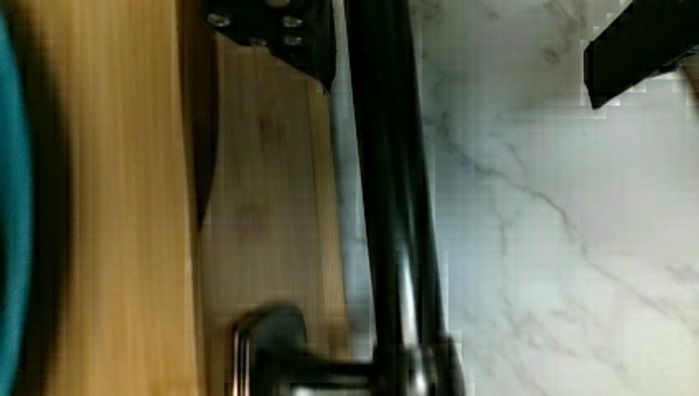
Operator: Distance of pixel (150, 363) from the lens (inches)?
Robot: Around 5.0in.
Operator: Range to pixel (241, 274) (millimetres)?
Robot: Around 158mm.
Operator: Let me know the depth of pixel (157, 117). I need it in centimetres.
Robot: Around 13.3cm.
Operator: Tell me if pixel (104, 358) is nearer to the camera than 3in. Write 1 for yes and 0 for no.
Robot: 0
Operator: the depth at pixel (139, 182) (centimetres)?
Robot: Around 13.3cm.
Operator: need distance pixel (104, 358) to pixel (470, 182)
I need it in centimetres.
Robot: Around 16.6cm.
